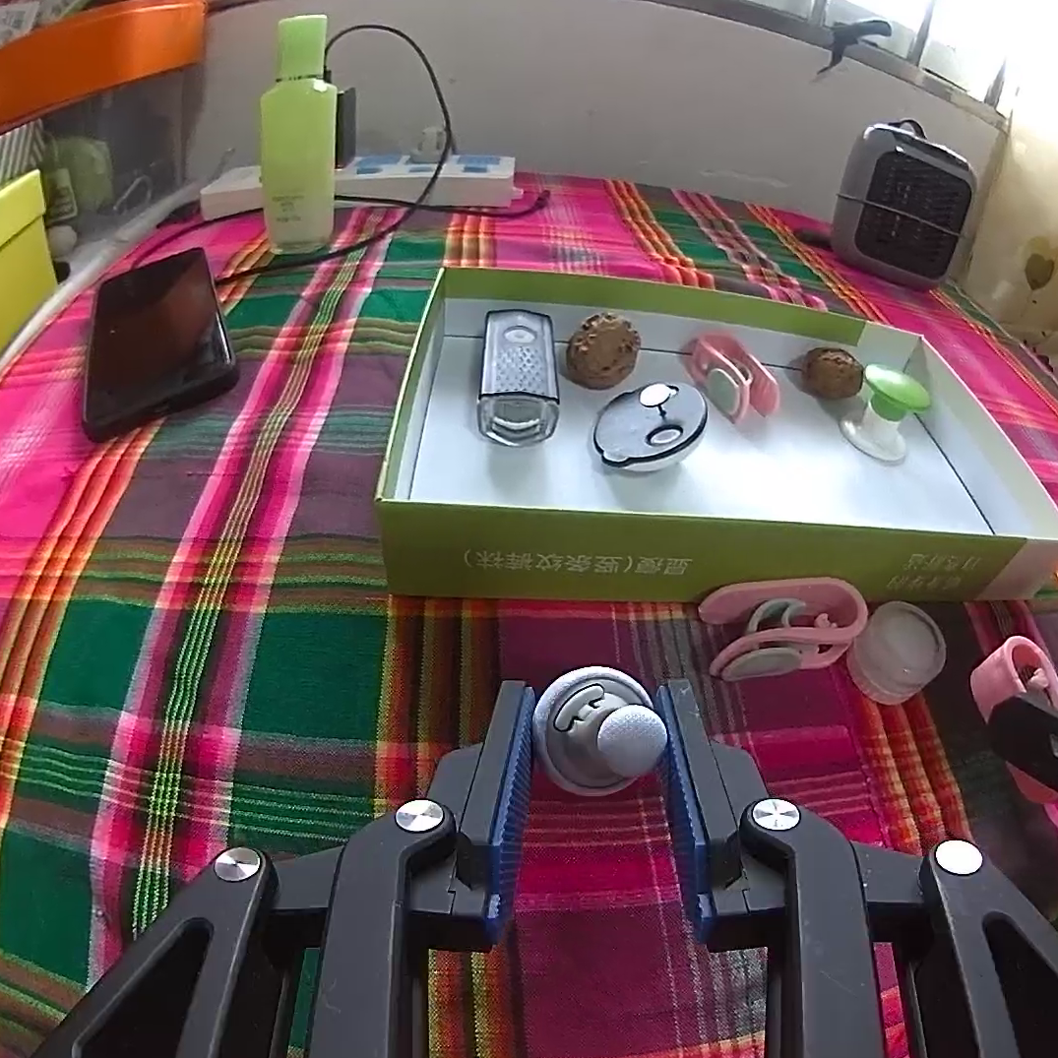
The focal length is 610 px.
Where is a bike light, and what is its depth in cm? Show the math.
Pixel: (518, 374)
Endpoints: (479, 378), (556, 378)
Apparent size = 556 - 479 = 77 px
True size ~ 2.6 cm
Distance from the camera = focal length * true size / apparent size = 610 * 2.6 / 77 = 20.6 cm
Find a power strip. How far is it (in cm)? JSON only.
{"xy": [398, 177], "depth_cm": 36.6}
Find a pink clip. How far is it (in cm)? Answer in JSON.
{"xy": [732, 376], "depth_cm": 23.7}
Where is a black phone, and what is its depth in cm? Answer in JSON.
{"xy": [156, 344], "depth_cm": 21.4}
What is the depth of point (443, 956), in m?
0.10
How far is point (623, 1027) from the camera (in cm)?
9.8
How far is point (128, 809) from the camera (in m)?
0.11
